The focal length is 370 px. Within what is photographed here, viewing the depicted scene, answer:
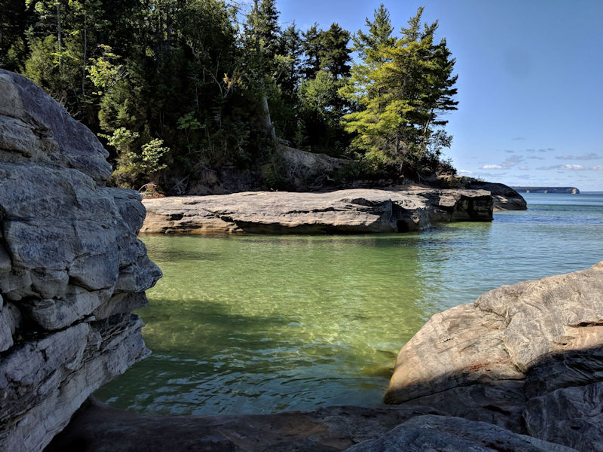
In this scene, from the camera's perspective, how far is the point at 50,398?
95.0 inches

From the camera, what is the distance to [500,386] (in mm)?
3174

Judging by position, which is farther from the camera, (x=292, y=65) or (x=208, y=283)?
(x=292, y=65)

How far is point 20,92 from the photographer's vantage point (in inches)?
103

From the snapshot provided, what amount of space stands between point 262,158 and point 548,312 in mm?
23065

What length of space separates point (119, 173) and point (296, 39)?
976 inches

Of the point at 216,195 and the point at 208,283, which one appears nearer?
the point at 208,283

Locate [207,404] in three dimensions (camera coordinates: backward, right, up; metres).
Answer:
(-3.52, -0.89, -1.70)

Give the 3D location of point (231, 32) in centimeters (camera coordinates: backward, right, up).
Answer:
(-2638, -498, 1381)

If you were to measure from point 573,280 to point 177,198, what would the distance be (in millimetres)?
16982

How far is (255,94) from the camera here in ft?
84.2

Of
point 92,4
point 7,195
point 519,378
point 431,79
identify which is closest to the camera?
point 7,195

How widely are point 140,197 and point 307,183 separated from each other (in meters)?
21.2

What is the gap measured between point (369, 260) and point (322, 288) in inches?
127

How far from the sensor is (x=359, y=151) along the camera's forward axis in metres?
31.3

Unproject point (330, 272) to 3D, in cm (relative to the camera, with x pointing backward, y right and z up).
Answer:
(-909, 72, -115)

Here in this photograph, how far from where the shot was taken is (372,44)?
104 feet

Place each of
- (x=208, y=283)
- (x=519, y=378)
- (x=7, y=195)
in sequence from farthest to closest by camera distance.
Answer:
(x=208, y=283) > (x=519, y=378) > (x=7, y=195)

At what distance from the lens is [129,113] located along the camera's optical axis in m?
22.5

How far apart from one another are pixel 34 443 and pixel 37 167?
5.69 ft

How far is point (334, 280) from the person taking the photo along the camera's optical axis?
836 cm

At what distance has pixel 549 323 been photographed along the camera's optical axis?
342cm
